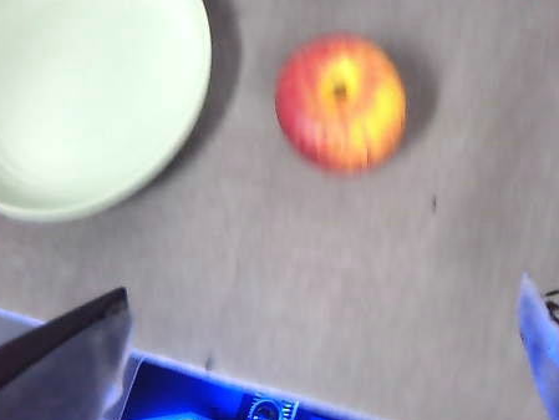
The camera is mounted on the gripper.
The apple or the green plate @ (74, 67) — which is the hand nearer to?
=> The apple
